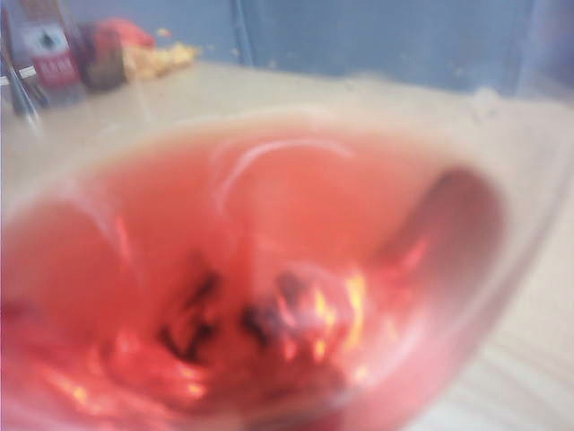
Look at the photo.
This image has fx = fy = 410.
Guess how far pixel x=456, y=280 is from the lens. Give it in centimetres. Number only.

24.3

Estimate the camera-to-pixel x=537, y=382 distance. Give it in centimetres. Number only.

18.8

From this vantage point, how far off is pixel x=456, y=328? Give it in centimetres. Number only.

21.5

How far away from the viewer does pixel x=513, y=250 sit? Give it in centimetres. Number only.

26.3

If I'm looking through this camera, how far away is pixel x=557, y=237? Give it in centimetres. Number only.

27.1

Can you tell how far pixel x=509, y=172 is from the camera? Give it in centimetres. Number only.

34.0

